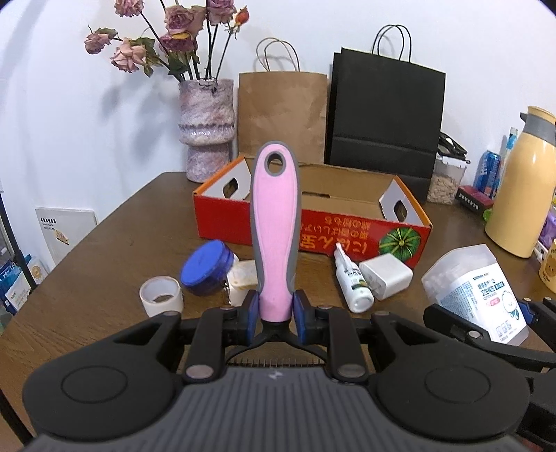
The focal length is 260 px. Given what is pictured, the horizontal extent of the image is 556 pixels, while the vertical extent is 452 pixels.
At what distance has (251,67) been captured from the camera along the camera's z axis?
53.0cm

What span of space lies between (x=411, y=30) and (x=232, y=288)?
2.297ft

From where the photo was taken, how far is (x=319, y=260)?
0.338 m

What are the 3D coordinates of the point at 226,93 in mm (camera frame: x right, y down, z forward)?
(-106, -292, 482)

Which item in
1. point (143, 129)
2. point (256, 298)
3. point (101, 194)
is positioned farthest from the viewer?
point (101, 194)

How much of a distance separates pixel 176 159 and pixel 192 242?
1.305 feet

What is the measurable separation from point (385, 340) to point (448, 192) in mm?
623

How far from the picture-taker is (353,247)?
12.88 inches

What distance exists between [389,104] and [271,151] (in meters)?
0.451

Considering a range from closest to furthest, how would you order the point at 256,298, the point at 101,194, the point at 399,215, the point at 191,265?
the point at 256,298 < the point at 191,265 < the point at 399,215 < the point at 101,194

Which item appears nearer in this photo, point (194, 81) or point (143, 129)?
point (194, 81)

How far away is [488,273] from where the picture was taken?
0.132 meters

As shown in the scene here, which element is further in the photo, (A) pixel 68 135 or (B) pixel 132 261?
(A) pixel 68 135

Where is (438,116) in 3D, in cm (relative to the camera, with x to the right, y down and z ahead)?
(35.5, -25.2, 44.5)

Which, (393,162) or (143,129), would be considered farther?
(143,129)

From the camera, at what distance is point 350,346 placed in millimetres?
72

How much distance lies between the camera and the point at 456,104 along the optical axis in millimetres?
514

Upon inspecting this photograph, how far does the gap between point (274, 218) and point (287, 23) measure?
22.93 inches

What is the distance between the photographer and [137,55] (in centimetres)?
35.2

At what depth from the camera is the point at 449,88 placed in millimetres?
495

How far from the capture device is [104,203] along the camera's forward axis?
74.2 cm

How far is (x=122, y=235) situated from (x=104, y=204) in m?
0.521

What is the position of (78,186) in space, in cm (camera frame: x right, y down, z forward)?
(-70.4, -16.1, 71.6)
